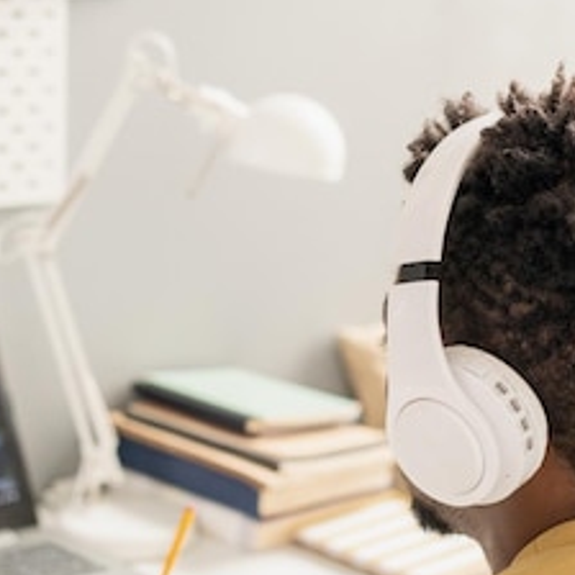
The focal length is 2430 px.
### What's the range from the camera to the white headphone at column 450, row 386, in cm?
Around 139.5 centimeters

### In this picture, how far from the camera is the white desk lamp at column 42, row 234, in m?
Around 2.098 meters

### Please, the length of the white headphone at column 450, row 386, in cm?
Around 20.4 centimeters

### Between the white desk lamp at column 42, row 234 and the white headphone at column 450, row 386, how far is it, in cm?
Around 76.7 centimeters

